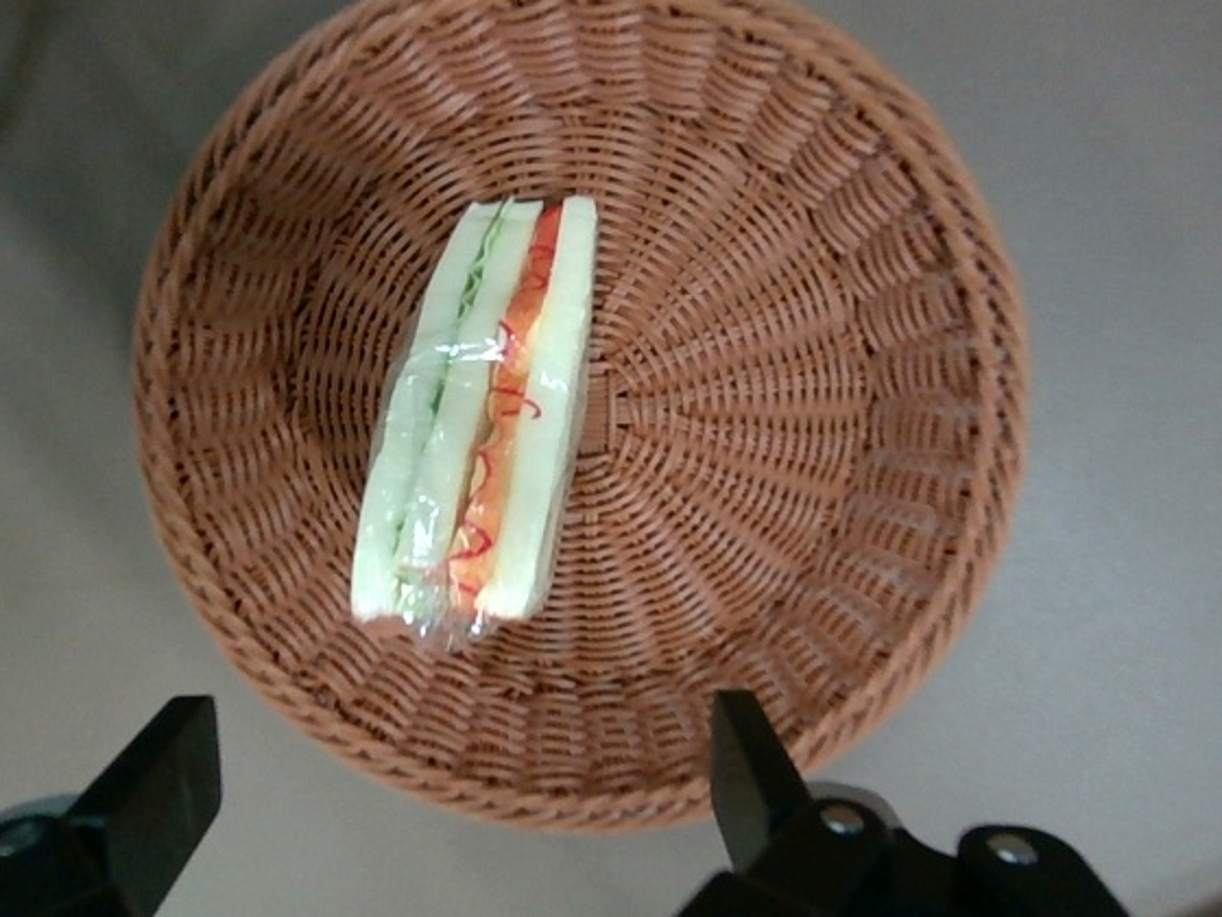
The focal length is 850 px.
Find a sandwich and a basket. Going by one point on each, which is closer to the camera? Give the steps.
Sandwich: pixel (485, 418), depth ≈ 23.7 cm
Basket: pixel (810, 330), depth ≈ 30.4 cm
Compare the depths: 23.7 < 30.4
Answer: sandwich
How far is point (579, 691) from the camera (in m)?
0.34
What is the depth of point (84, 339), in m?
0.34
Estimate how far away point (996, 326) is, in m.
0.26
